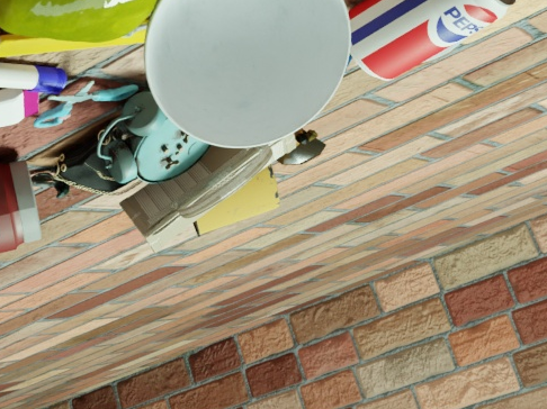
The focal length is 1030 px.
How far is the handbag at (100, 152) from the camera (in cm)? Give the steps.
Opposite edges: (54, 180), (129, 131)
Physical span ≈ 8.7 cm
Span in the image = √((129 − 54)² + (180 − 131)²) = 90 px
Distance from the camera = focal length × physical span ÷ span in the image = 1030 × 8.7 ÷ 90 = 99.6 cm
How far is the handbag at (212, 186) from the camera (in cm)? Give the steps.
Opposite edges: (120, 205), (296, 139)
Physical span ≈ 17.2 cm
Span in the image = √((296 − 120)² + (205 − 139)²) = 188 px
Distance from the camera = focal length × physical span ÷ span in the image = 1030 × 17.2 ÷ 188 = 94.2 cm
